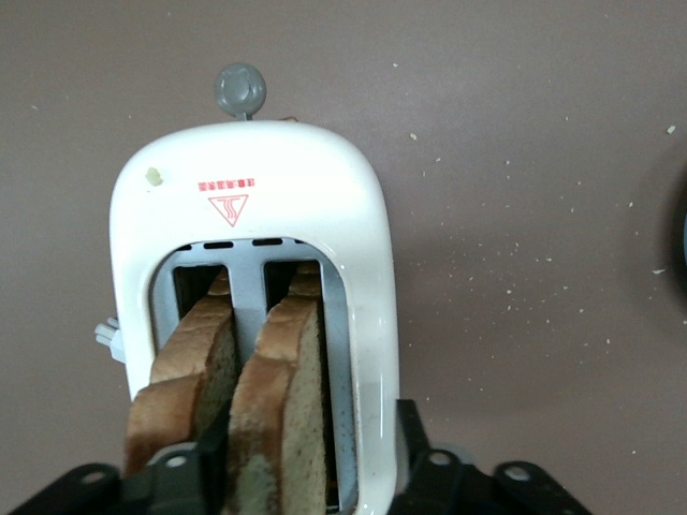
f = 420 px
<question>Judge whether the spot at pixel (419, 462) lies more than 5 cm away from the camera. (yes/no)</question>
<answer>Yes.</answer>
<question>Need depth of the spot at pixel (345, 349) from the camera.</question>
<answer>Around 18.7 cm.</answer>
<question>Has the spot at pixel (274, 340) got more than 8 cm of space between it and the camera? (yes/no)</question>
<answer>Yes.</answer>
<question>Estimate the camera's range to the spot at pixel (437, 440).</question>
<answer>Around 36.8 cm.</answer>
